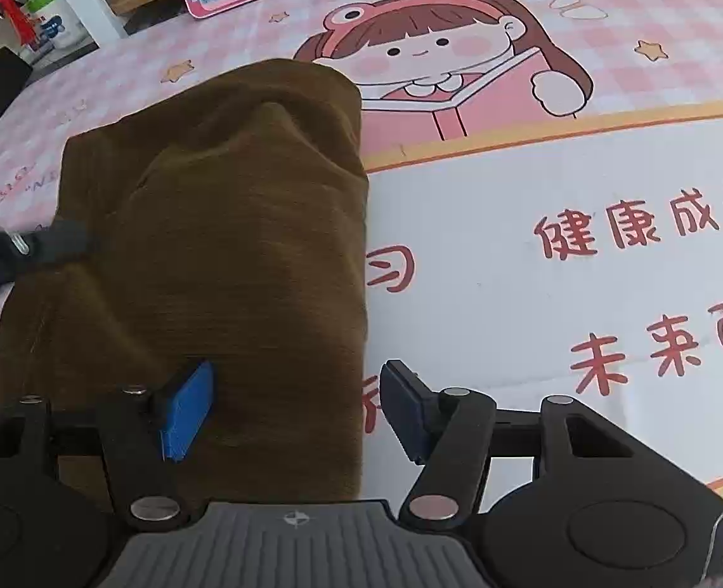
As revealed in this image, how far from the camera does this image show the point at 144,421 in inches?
3.28

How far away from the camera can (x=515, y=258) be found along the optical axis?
20.7 centimetres

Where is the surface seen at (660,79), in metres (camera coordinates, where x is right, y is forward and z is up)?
(0.200, 0.239, 0.130)

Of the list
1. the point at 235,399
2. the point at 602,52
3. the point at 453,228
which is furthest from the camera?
the point at 602,52

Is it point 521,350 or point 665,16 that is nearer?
point 521,350

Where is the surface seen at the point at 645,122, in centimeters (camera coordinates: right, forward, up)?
(16.9, 22.6, 9.3)

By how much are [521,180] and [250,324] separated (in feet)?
0.52

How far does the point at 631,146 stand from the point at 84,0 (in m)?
0.60

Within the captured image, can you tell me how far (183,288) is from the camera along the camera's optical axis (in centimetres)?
14.7

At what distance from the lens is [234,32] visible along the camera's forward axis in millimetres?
394

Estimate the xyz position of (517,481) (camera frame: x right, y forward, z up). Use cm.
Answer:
(5.6, 15.2, -6.6)

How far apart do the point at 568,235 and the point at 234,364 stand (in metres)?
0.16

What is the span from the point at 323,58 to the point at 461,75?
0.369ft

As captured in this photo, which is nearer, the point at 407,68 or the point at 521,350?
the point at 521,350

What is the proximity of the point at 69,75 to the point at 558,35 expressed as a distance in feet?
1.85

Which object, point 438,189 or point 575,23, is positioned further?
point 575,23

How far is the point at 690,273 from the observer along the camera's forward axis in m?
0.18

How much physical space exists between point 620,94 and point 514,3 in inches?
5.33

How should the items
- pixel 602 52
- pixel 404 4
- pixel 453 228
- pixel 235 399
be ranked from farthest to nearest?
pixel 404 4, pixel 602 52, pixel 453 228, pixel 235 399

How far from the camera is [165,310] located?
147 mm

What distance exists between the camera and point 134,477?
0.06 metres

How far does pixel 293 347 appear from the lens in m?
0.14

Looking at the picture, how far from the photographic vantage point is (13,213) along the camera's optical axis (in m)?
0.34
